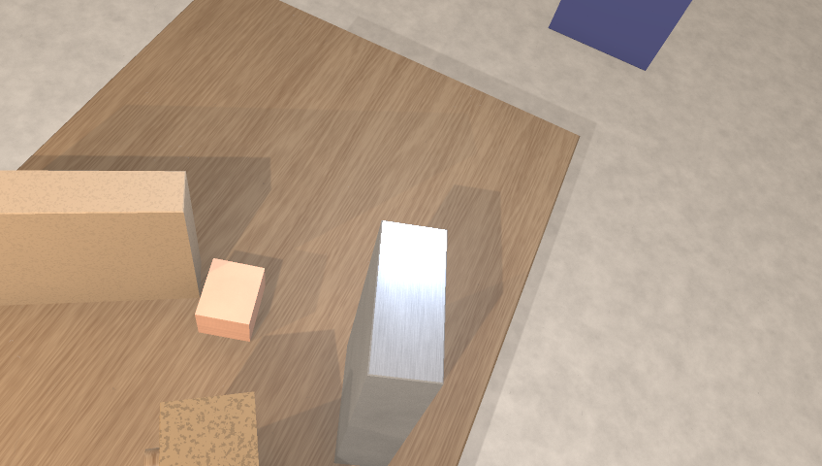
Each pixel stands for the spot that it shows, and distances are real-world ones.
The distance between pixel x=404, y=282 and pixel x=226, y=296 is 9.4 inches.
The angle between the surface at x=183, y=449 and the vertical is 90 deg.
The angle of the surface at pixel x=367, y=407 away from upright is 0 deg.
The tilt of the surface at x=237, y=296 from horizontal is 0 deg.
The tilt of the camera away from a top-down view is 34 deg.
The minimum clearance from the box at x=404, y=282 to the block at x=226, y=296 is 3.6 inches.
